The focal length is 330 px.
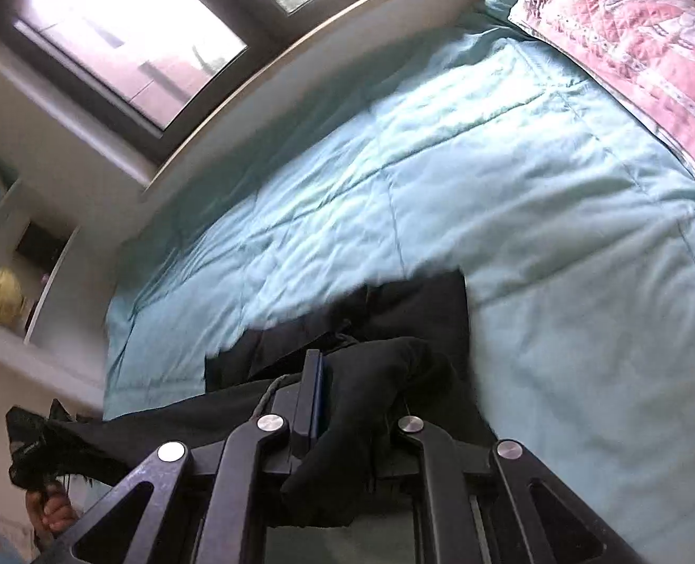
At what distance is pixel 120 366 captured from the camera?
2.881 feet

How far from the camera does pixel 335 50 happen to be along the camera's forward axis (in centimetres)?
65.8

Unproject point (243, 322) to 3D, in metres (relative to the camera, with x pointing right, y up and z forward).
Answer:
(-0.213, -0.085, 0.645)

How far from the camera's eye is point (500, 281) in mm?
384

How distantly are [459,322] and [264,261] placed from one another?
0.461m

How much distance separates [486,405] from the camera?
328 mm

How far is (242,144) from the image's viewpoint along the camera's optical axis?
854 millimetres

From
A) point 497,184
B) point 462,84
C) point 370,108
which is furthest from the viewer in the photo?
point 370,108

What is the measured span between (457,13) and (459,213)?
0.581 meters

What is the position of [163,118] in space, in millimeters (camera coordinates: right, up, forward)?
(-602, 542, 855)

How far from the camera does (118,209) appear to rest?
0.959 m

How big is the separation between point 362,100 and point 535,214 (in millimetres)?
509

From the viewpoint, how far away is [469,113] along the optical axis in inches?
20.59

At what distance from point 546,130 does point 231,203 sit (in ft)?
2.638

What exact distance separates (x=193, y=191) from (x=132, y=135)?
0.317 meters

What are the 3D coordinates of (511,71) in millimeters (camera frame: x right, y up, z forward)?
(331, 416, 489)

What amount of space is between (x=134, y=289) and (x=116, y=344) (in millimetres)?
229

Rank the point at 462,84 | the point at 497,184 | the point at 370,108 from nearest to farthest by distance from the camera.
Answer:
the point at 497,184 → the point at 462,84 → the point at 370,108

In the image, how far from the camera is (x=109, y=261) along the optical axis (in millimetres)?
1159

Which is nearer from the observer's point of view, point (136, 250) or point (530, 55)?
point (530, 55)

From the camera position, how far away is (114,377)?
0.861 meters
